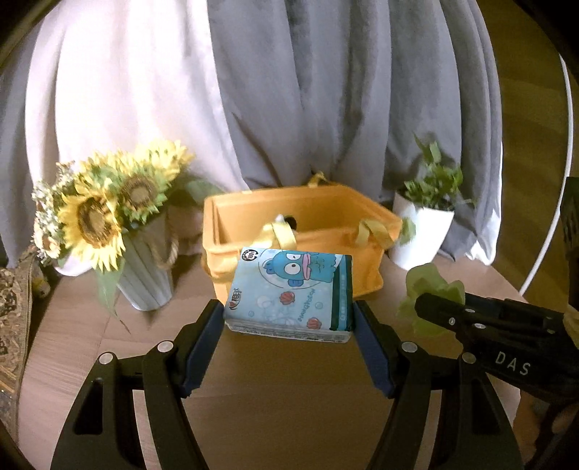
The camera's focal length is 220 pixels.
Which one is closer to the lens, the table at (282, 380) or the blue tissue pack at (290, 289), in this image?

The blue tissue pack.

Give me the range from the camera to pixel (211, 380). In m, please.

0.237 metres.

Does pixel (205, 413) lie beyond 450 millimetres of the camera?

No.

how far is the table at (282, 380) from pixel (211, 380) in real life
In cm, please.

9.3 centimetres.

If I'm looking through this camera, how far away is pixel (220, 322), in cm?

10.4 centimetres.

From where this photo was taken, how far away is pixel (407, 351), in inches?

2.7 inches.

